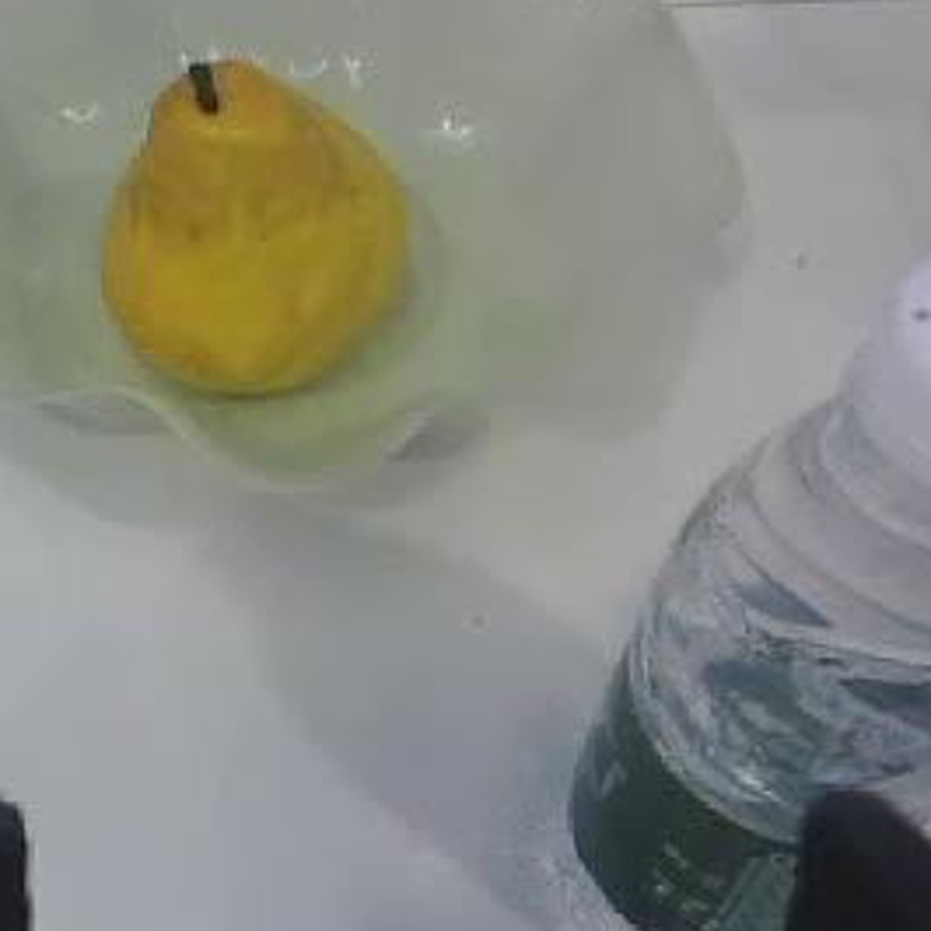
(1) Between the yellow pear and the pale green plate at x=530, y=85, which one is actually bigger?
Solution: the pale green plate
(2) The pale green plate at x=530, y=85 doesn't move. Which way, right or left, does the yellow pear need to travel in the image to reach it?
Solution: right
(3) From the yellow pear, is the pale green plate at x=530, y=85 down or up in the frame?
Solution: up
